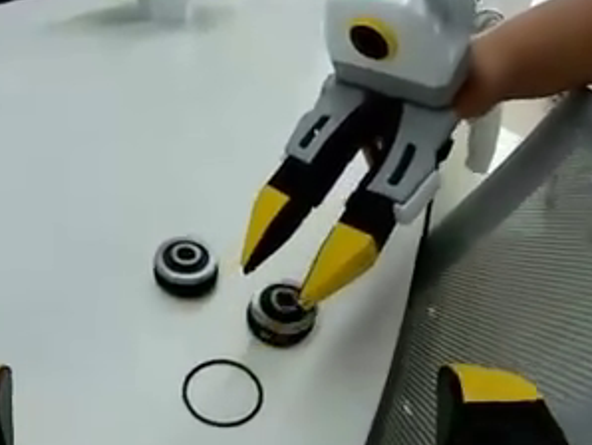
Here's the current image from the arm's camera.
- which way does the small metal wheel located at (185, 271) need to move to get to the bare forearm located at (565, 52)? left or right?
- Right.
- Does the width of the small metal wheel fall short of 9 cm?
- Yep.
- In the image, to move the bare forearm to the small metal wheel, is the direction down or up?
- Down.
